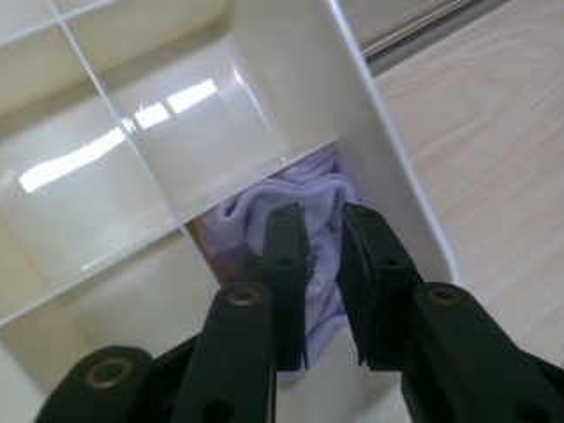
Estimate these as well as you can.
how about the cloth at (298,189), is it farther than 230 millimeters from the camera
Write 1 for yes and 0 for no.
0
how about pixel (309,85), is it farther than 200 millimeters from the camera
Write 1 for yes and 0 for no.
0
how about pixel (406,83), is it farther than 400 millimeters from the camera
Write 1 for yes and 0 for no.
0
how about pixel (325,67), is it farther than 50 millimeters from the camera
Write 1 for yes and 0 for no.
1
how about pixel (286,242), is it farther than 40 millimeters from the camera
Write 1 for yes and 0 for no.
1
